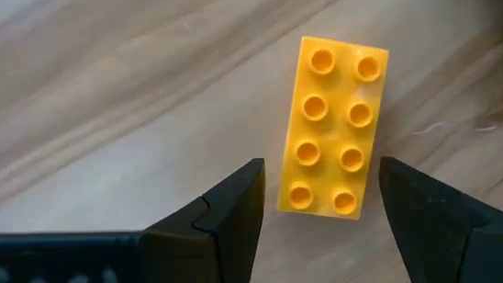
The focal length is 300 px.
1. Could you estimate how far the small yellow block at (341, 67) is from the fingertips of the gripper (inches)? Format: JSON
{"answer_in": 1.5}
